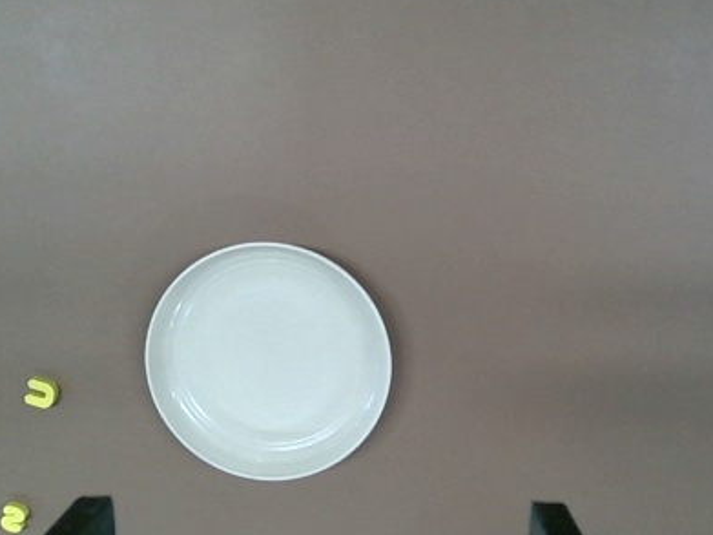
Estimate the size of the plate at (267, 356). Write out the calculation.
Physical span ≈ 19.9 cm
Edge pixels: (146, 361), (391, 361)
Span in the image = 391 − 146 = 245 px
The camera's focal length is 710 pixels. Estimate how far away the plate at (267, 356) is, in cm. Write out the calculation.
Distance from the camera = focal length × physical span / span in the image = 710 × 19.9 / 245 = 57.7 cm
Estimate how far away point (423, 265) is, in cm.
57.2
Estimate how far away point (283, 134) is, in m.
0.559
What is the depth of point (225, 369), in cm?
58.9
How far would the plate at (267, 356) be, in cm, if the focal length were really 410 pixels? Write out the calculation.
Distance from the camera = focal length × physical span / span in the image = 410 × 19.9 / 245 = 33.3 cm
